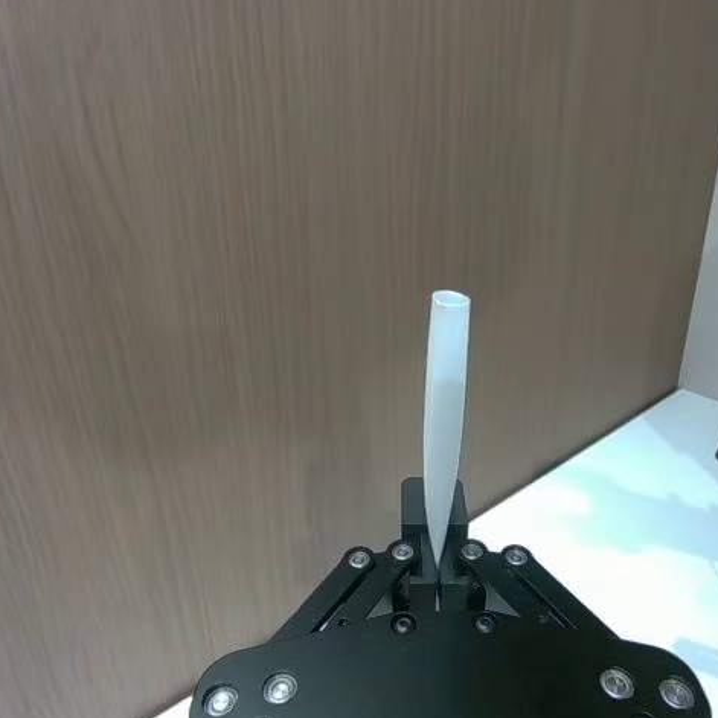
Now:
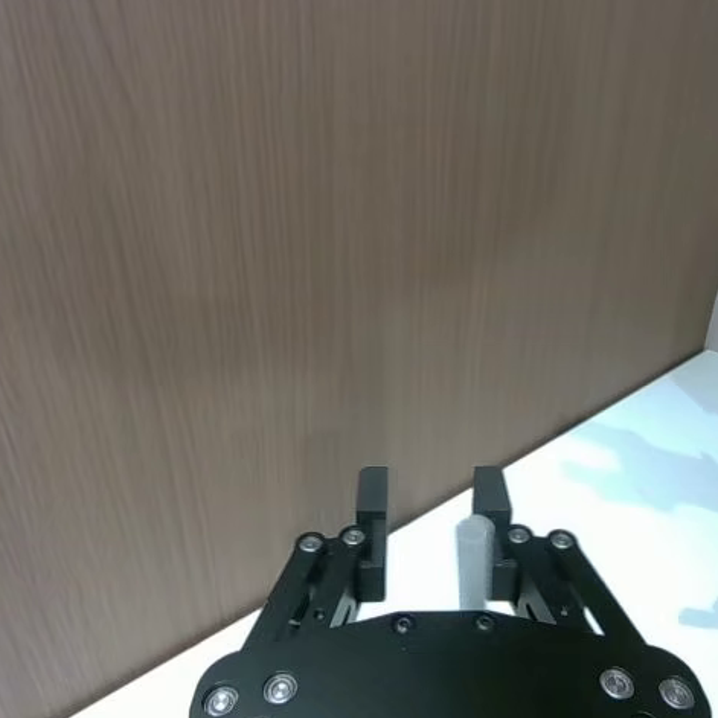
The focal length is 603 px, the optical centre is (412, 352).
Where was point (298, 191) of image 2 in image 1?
[277, 284]
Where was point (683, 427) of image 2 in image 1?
[654, 468]
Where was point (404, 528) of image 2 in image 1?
hidden
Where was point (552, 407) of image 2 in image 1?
[527, 454]
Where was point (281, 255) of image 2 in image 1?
[263, 340]
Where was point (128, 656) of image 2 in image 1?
[129, 708]
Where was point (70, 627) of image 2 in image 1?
[76, 684]
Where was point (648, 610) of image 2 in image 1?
hidden
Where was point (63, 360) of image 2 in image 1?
[70, 448]
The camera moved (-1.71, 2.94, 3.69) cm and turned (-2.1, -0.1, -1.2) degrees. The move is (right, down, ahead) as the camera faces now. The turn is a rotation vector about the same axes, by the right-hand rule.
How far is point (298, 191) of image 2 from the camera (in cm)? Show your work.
Match in image 1: (277, 284)
Lens distortion: small
With the camera's turn undone = (277, 284) rotated by (2.1, 0.1, 1.2) degrees = (279, 259)
Disparity in y = 259 − 191 = 68 px
Pixels from centre = 259 − 352 = -93 px
Depth = (focal length × move down − pixels from centre × move ahead) ÷ disparity = (603 × 2.94 − (-93) × 3.69) ÷ 68 = (1772.82 − (-343.17)) ÷ 68 = 2115.99 ÷ 68 = 31.1 cm
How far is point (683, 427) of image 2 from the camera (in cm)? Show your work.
Match in image 1: (654, 468)
Lens distortion: small
With the camera's turn undone = (654, 468) rotated by (2.1, 0.1, 1.2) degrees = (651, 450)
Disparity in x = 651 − 683 = -32 px
Pixels from centre = 651 − 412 = 239 px
Depth = (focal length × move right − pixels from centre × move ahead) ÷ disparity = (603 × (-1.71) − 239 × 3.69) ÷ (-32) = (-1031.13 − 881.91) ÷ (-32) = -1913.04 ÷ (-32) = 59.8 cm
